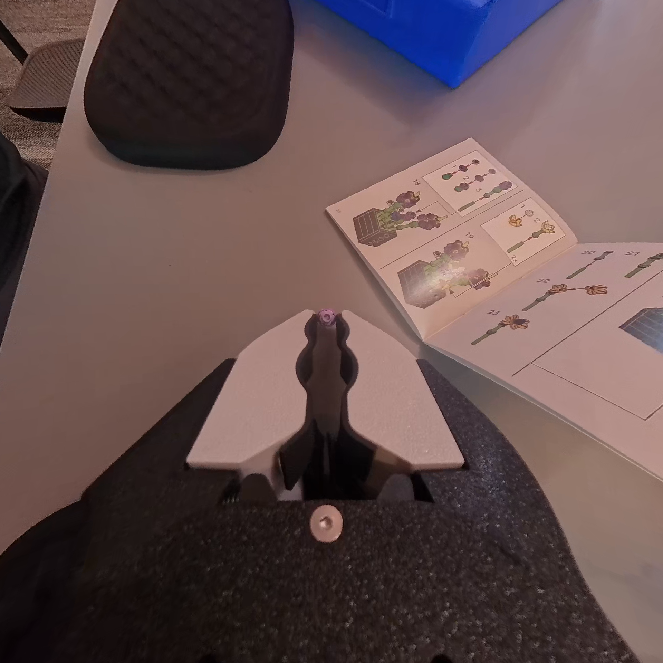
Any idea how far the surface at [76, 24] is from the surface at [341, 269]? 213.5 centimetres
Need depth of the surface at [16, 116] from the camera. 111.0 centimetres
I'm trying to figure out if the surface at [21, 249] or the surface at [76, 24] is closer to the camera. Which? The surface at [21, 249]
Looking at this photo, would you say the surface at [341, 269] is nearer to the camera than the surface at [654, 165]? Yes
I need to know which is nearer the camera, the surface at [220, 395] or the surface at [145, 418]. The surface at [220, 395]
